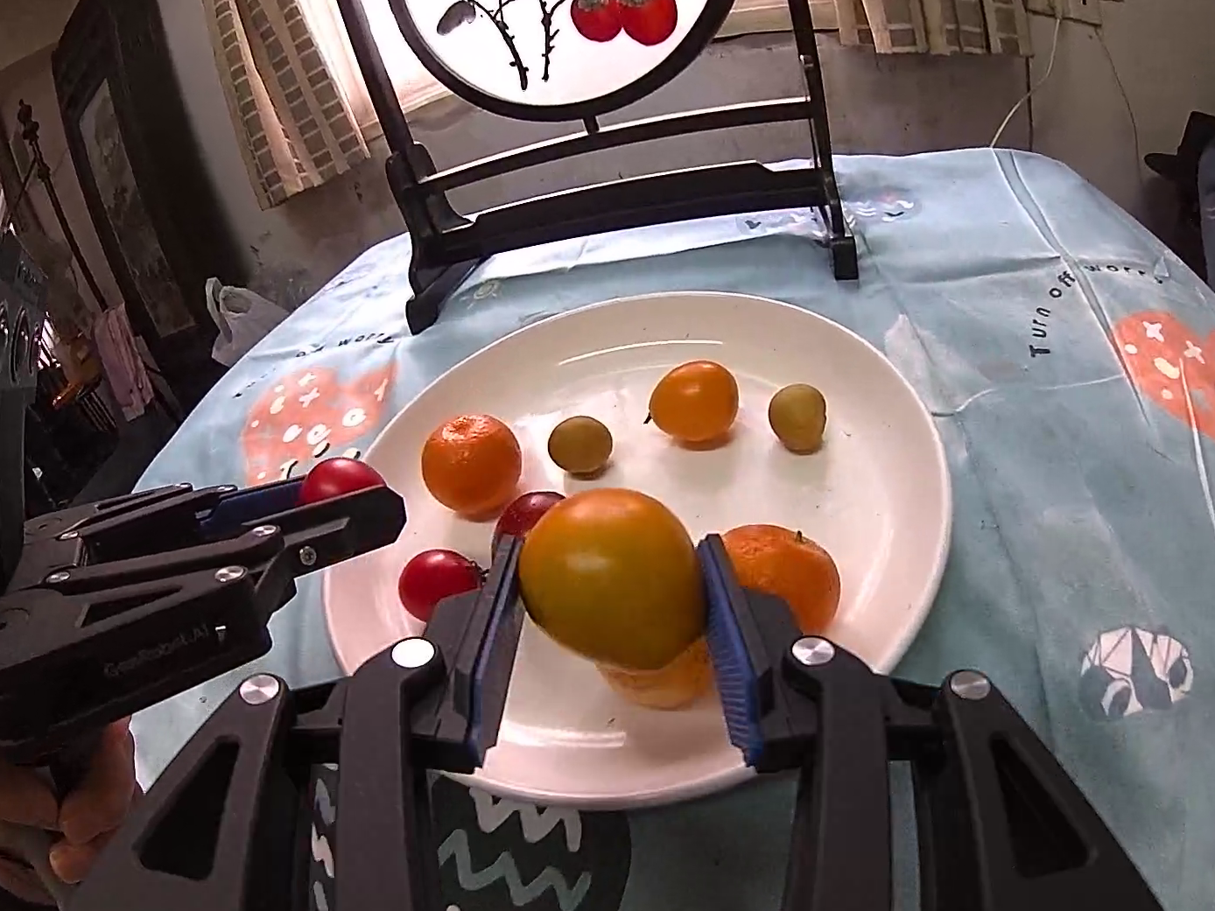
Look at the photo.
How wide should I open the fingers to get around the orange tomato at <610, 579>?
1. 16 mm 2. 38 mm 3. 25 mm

2.

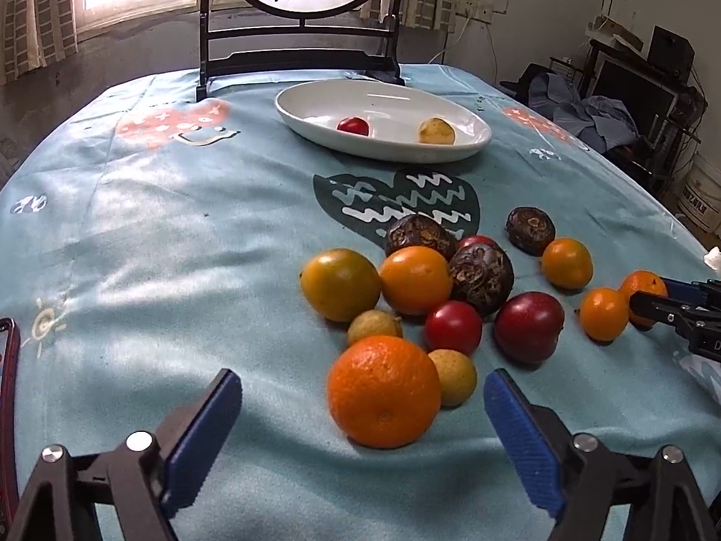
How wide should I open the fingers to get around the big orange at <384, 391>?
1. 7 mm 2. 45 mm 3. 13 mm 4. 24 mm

2.

